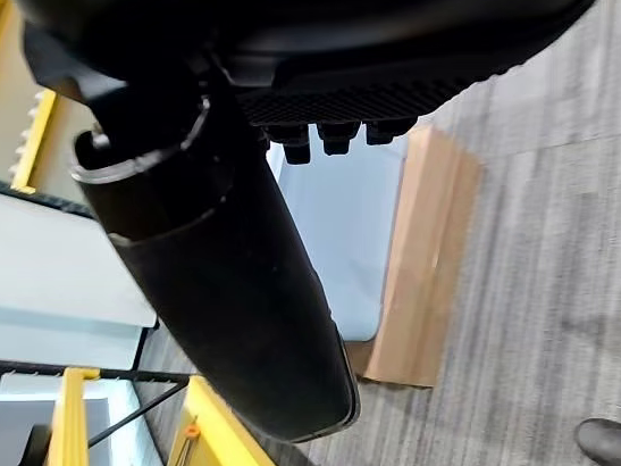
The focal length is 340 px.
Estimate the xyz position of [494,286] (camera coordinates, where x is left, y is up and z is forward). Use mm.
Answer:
(-346, -102, 646)

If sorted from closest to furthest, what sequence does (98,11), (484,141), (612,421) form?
(98,11) < (612,421) < (484,141)

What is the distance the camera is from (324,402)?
9.1 cm

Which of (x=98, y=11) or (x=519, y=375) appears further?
(x=519, y=375)

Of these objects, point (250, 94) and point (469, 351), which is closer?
point (250, 94)

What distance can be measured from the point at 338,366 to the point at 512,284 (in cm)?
64.2

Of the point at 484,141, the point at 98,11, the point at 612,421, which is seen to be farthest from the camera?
the point at 484,141

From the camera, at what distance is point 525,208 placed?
0.64m

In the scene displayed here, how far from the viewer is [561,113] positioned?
0.64 m

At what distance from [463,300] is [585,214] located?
0.25 m

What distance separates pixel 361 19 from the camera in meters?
0.05

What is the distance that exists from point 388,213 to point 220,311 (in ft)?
1.85

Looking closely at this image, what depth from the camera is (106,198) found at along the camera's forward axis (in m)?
0.06

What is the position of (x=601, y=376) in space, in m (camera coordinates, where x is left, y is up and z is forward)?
(-0.430, -0.213, 0.500)

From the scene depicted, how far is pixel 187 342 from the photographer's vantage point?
78 mm

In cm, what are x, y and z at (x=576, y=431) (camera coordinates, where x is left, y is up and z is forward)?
(-39.8, -29.7, 50.2)

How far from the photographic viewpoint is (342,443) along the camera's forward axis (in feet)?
2.80

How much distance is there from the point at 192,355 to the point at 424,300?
22.89 inches

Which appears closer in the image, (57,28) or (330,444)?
(57,28)

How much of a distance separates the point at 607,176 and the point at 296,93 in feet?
2.28

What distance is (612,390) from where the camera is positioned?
1.595 feet

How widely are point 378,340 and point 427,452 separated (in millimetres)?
298

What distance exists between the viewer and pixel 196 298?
71 mm
